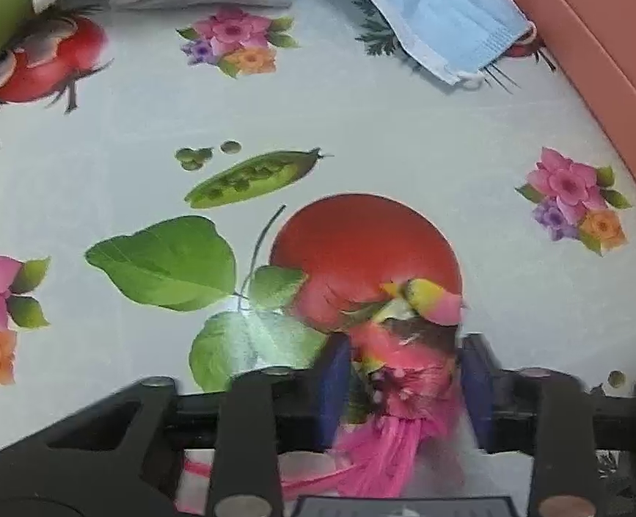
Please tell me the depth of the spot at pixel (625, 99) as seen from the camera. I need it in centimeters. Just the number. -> 23.6
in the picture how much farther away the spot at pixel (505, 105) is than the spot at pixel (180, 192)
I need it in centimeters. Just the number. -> 5.3
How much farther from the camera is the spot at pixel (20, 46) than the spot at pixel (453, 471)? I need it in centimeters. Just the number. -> 7.1
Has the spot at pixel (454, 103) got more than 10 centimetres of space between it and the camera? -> yes
